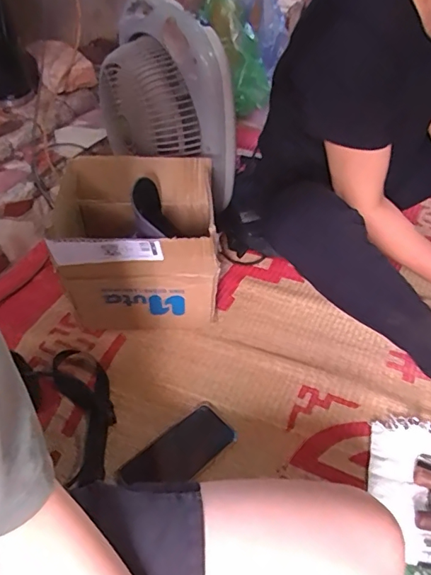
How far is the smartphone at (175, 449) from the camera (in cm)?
67.6
